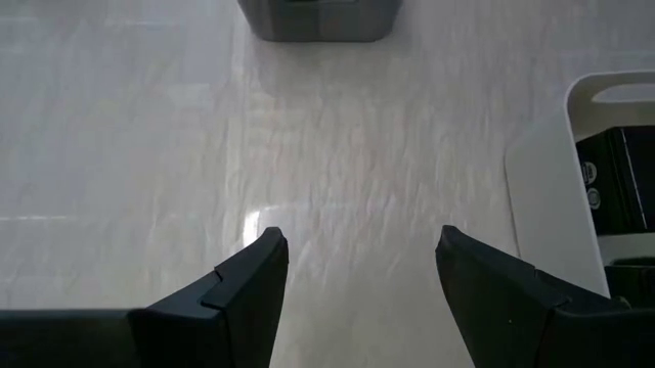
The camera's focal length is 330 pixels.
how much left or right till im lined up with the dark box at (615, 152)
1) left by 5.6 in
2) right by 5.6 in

2

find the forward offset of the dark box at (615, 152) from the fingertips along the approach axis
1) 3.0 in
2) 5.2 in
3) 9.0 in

1

